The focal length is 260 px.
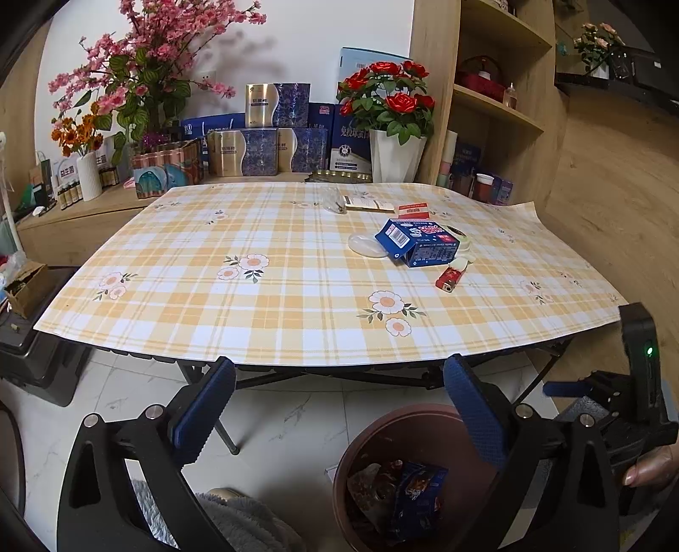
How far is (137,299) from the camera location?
0.237m

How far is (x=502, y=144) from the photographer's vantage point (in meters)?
0.811

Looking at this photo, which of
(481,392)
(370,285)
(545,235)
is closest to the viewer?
(481,392)

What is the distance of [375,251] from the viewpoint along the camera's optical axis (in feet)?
1.193

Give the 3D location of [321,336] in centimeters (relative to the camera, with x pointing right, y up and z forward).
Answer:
(-1.5, -4.9, 23.4)

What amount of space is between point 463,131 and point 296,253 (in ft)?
3.273

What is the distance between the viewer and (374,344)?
0.231 meters

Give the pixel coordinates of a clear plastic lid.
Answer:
[363, 245]

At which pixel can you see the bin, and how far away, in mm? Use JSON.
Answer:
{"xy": [382, 429], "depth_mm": 321}

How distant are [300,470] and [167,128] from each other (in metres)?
1.163

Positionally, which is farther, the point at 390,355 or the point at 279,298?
the point at 279,298

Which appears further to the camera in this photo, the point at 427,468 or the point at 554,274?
the point at 554,274

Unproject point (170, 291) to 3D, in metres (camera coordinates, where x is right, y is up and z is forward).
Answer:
(-0.192, -0.010, 0.256)

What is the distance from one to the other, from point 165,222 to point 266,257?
0.248 metres

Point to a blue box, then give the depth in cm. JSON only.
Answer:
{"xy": [417, 247], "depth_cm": 33.0}

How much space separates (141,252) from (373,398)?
0.672 meters

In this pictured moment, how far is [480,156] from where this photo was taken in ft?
3.084

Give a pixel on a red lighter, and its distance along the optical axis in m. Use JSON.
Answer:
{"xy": [450, 277], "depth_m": 0.318}

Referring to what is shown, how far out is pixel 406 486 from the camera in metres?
0.310

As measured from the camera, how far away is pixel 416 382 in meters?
0.394

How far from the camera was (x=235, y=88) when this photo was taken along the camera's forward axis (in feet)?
2.469

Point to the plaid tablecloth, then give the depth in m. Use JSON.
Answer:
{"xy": [254, 314], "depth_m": 0.247}

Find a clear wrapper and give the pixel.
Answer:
[332, 204]
